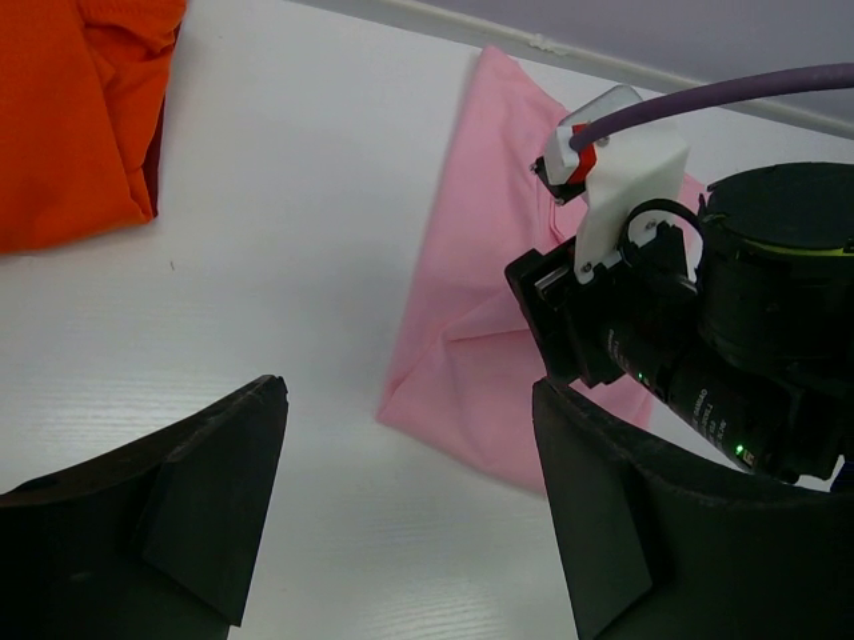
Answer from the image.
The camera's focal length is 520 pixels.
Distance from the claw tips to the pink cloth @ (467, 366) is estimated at 257 millimeters.
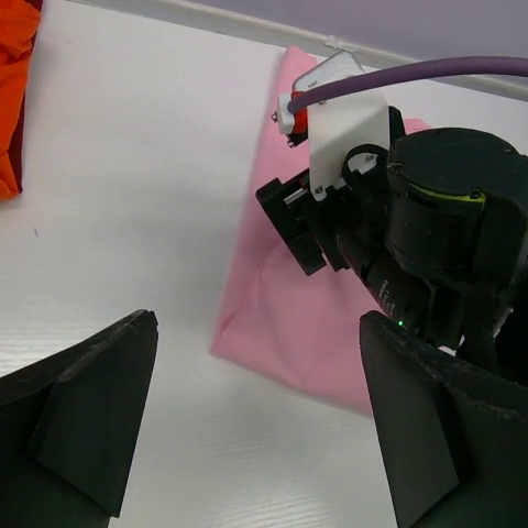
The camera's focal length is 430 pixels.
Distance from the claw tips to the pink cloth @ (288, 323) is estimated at 258 millimeters.
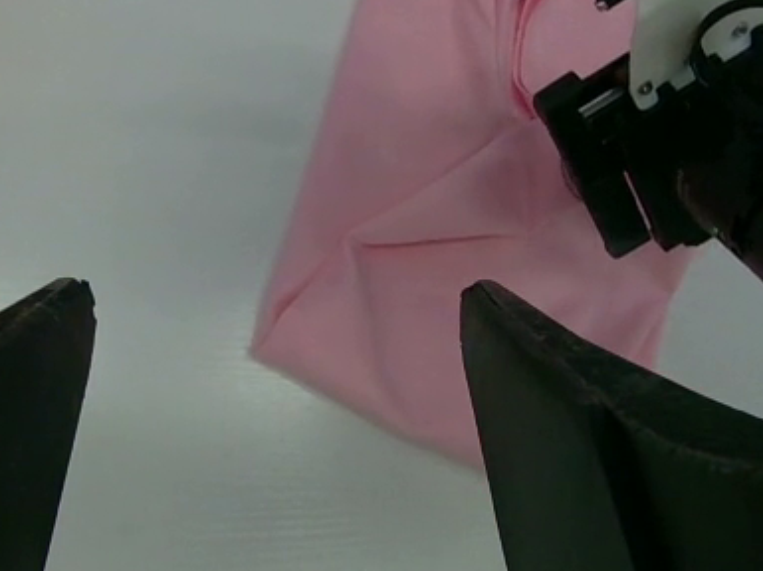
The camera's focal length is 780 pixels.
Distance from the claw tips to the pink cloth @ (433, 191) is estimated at 296 millimeters.
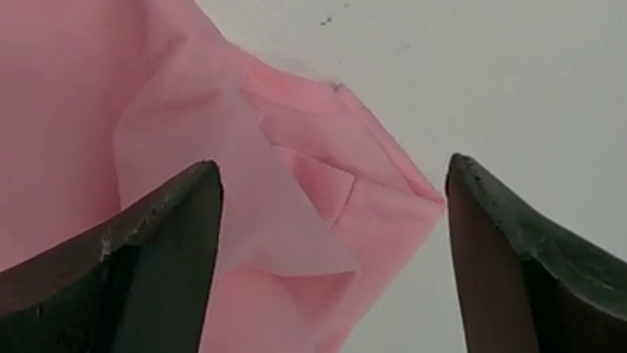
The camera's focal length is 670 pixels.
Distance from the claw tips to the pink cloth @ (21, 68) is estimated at 139 millimeters.
